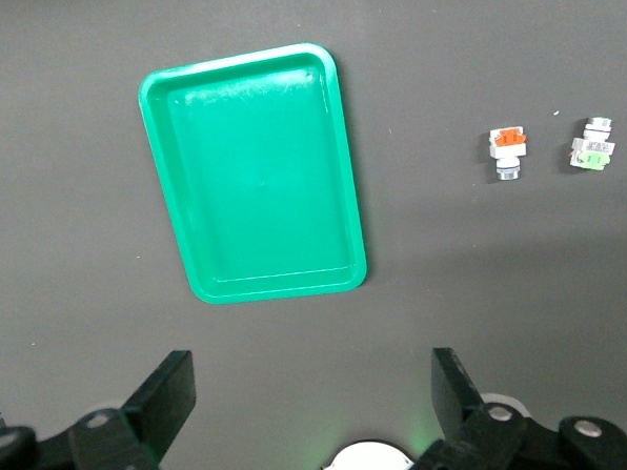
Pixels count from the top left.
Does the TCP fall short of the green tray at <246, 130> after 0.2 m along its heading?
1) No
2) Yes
2
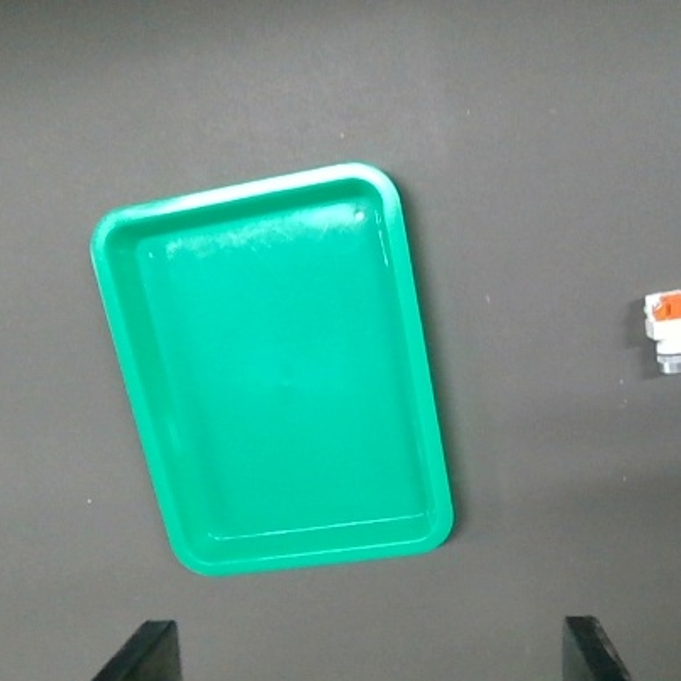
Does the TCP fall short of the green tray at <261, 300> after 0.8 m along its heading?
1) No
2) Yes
1
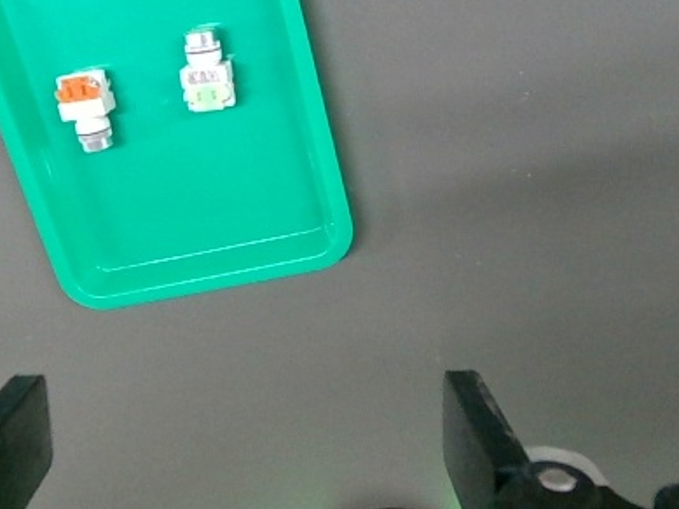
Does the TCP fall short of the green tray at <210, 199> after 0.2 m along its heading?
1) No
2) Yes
2
